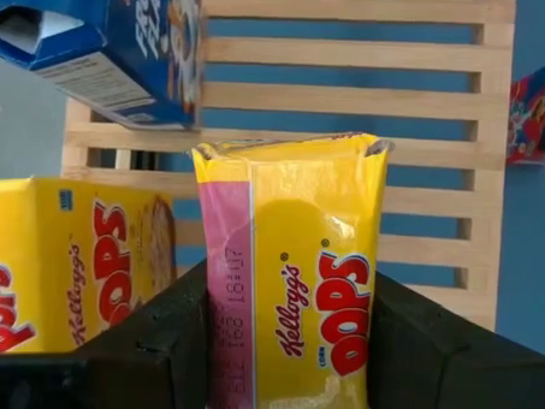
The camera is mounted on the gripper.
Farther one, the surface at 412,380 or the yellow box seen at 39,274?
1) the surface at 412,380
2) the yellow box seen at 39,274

2

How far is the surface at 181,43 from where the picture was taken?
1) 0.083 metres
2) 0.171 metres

2

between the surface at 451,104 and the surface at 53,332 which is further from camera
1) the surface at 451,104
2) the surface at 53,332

1

